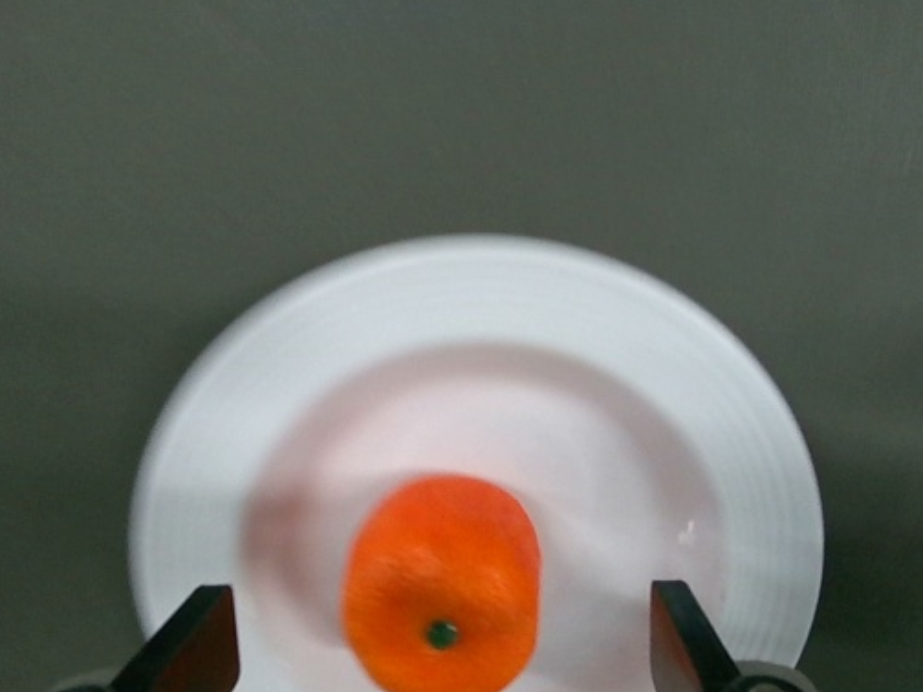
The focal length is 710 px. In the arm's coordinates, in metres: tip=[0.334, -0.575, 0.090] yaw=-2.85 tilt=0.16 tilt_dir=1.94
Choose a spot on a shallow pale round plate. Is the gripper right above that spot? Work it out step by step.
Shallow pale round plate: pixel (731, 445)
Spot straight below the gripper: (454, 529)
Error right in the image ≈ 0.092 m
Error up in the image ≈ 0.015 m
Image right, in the arm's axes = (cos(yaw), sin(yaw)) = (cos(-2.85), sin(-2.85)) = (-0.958, -0.287)
Image up, in the arm's axes = (-sin(yaw), cos(yaw)) = (0.287, -0.958)
Move = error right × image right + error up × image up = 0.092 × (-0.958, -0.287) + 0.015 × (0.287, -0.958) = (-0.084, -0.041) m
Target = tip + move = (0.334, -0.575) + (-0.084, -0.041) = (0.250, -0.616) m
Length of the move = √((-0.084)² + (-0.041)²) = 0.093 m
Lined up (within 0.02 m)? 0.093 ≥ 0.02, so no
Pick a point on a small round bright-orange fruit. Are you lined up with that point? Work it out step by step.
Small round bright-orange fruit: pixel (442, 588)
Spot straight below the gripper: (454, 529)
Error right in the image ≈ -0.003 m
Error up in the image ≈ -0.010 m
Image right, in the arm's axes = (cos(yaw), sin(yaw)) = (cos(-2.85), sin(-2.85)) = (-0.958, -0.287)
Image up, in the arm's axes = (-sin(yaw), cos(yaw)) = (0.287, -0.958)
Move = error right × image right + error up × image up = -0.003 × (-0.958, -0.287) + (-0.010) × (0.287, -0.958) = (0.000, 0.010) m
Target = tip + move = (0.334, -0.575) + (0.000, 0.010) = (0.334, -0.565) m
Length of the move = √(0.000² + 0.010²) = 0.010 m
Lined up (within 0.02 m)? 0.010 < 0.02, so yes
